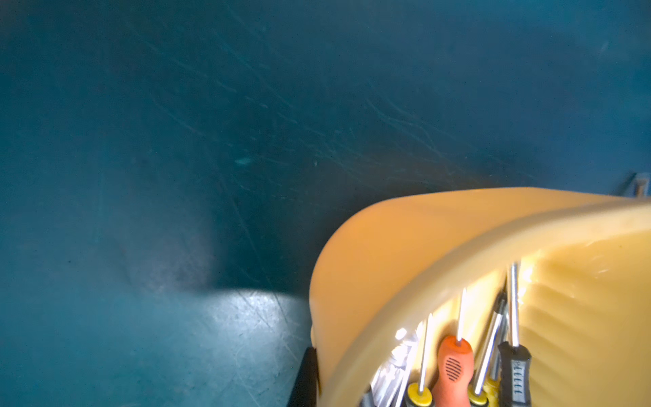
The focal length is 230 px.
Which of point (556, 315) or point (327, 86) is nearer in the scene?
point (327, 86)

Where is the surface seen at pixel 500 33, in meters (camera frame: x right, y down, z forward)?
(0.071, -0.066, 0.092)

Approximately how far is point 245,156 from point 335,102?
39mm

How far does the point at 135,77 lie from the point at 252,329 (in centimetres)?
10.3

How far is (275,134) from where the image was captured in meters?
0.084

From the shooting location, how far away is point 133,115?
72 mm

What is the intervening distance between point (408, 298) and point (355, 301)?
1.9 centimetres

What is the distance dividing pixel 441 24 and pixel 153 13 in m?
0.097

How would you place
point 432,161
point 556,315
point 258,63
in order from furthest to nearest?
point 556,315 → point 432,161 → point 258,63

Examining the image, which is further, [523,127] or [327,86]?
[523,127]

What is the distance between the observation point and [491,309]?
135mm

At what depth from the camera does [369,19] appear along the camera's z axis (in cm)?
8.0

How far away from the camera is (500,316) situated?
0.437 feet

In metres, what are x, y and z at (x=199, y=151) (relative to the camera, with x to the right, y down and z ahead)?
(-0.044, -0.018, 0.080)

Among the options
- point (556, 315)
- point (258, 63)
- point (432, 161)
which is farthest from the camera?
point (556, 315)

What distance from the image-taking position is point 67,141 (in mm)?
71

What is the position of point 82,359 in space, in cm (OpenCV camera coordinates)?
(-10.1, 6.0, 9.4)

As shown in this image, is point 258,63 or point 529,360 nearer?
point 258,63

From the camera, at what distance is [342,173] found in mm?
95

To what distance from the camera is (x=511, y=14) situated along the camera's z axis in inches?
3.57

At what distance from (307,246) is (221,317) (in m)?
0.050

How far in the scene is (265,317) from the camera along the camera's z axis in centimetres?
10.9

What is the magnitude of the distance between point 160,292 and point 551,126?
0.638 feet
